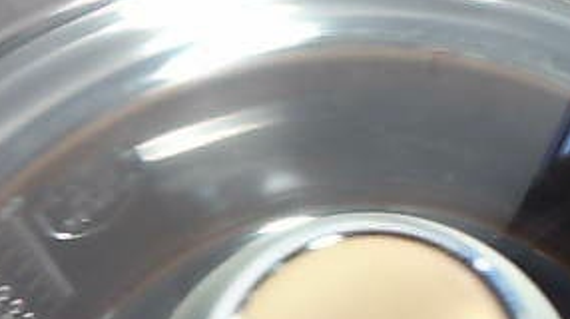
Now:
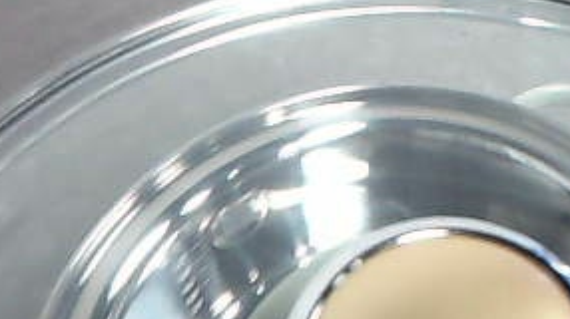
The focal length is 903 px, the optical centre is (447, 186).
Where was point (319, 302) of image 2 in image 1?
moved
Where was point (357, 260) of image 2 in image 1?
moved
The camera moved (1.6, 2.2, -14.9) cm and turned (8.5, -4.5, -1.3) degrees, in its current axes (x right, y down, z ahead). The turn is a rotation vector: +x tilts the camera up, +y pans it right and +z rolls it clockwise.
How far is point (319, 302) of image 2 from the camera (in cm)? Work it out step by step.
Match in image 1: it moved, so can't triangulate
Estimated depth: about 11.4 cm
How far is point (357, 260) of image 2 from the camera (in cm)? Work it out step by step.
Match in image 1: it moved, so can't triangulate
Estimated depth: about 11.7 cm
